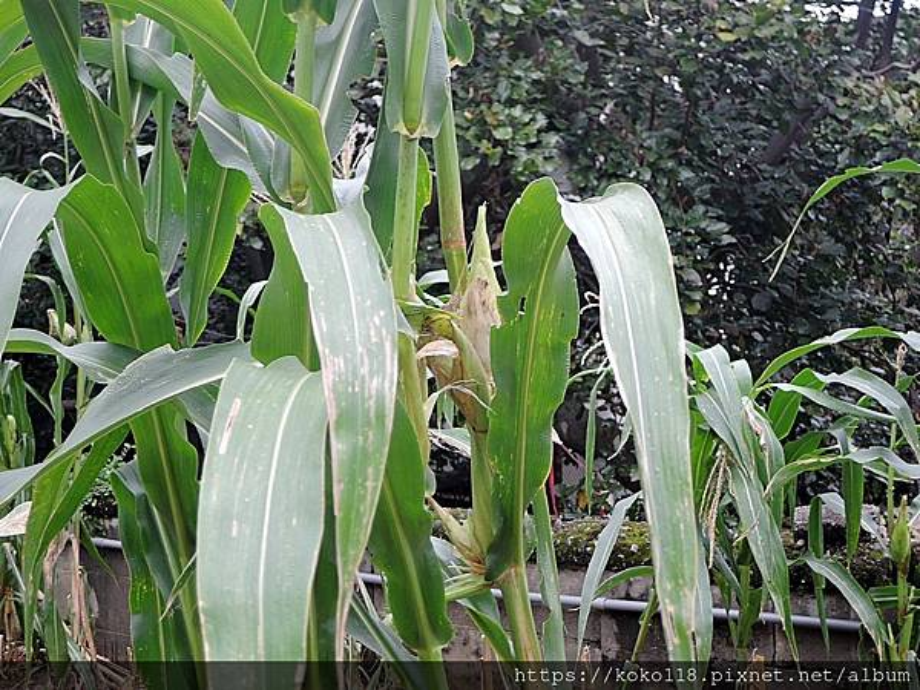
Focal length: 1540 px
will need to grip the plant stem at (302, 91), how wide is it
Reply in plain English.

I'd say 2 centimeters.

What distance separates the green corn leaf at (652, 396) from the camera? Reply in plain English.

About 137 centimeters.

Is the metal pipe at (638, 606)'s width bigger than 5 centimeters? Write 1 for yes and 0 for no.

0

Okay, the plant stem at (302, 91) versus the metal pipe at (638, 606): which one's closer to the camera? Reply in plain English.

That's the plant stem.

